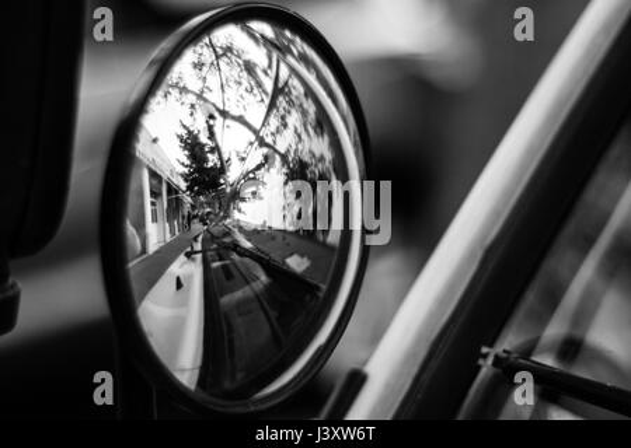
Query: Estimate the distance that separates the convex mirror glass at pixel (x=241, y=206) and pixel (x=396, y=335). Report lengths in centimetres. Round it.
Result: Approximately 7 centimetres.
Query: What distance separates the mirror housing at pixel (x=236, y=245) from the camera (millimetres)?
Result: About 338 millimetres.
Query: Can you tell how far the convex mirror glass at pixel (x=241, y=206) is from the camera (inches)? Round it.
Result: 13 inches or so.
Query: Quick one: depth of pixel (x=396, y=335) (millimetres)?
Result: About 313 millimetres from the camera.
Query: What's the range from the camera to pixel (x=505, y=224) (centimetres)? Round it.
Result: About 31 centimetres.
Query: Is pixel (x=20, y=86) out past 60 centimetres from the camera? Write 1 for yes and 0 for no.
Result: 0
